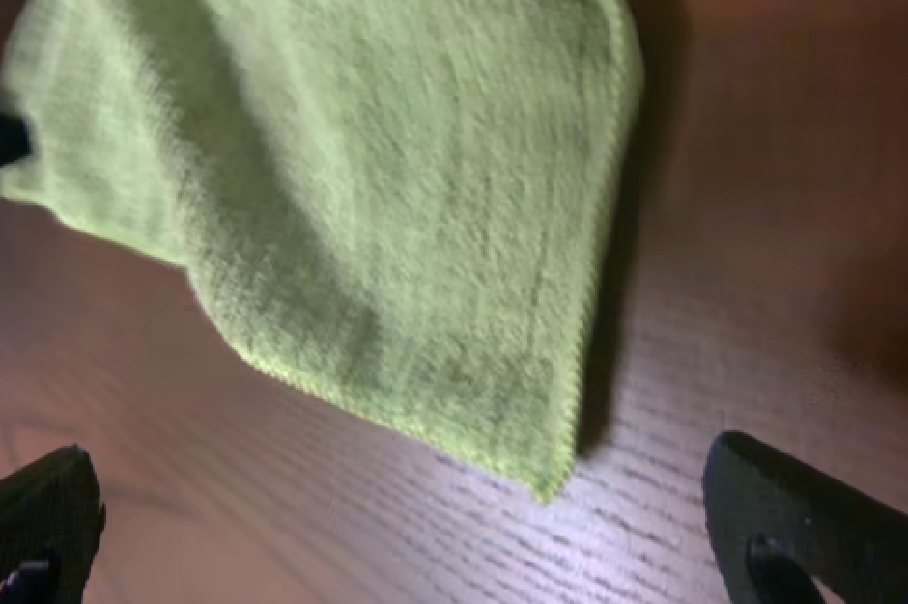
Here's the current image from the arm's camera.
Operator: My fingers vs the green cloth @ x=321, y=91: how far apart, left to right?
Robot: 1.8 centimeters to the left
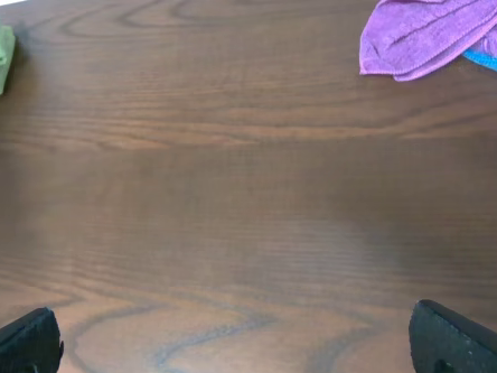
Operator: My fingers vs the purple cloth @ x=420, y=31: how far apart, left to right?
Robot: 19.1 centimeters to the right
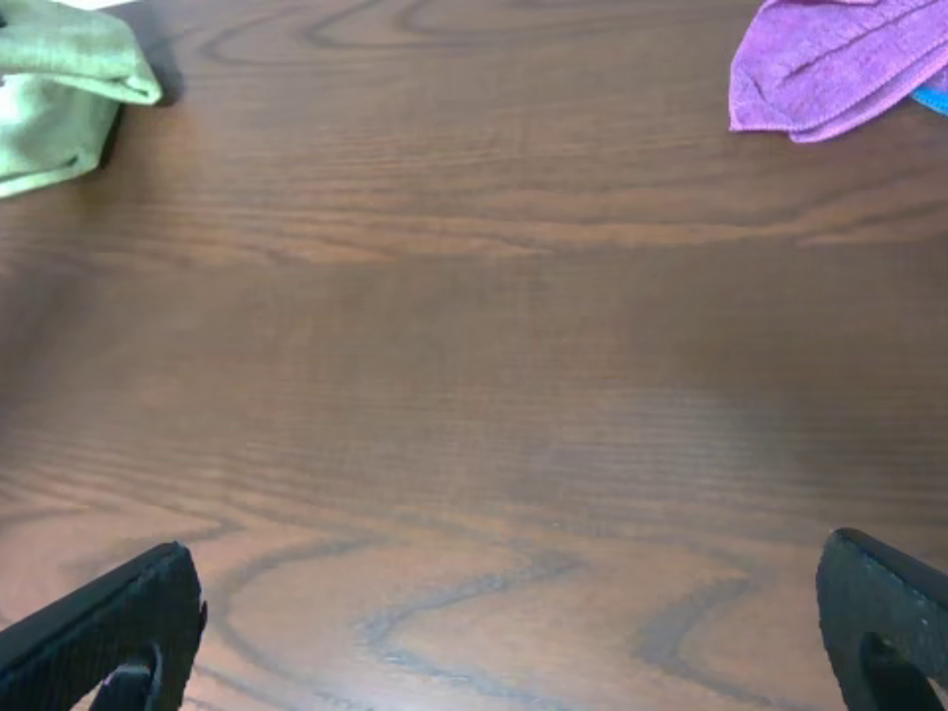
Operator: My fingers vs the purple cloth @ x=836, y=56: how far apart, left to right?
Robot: 19.1 centimeters to the right
